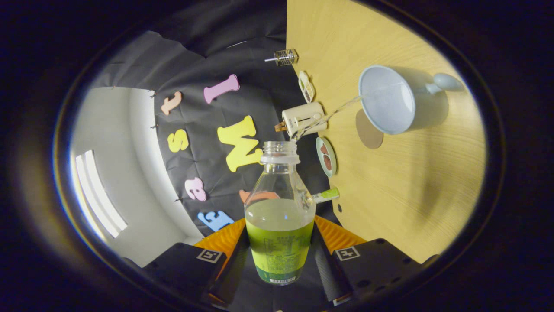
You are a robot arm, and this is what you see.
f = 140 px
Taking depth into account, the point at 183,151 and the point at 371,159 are 119.3 cm apart.
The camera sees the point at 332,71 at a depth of 33.6 cm.
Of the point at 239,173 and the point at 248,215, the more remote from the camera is the point at 239,173.
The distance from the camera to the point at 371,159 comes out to 32.1 cm.
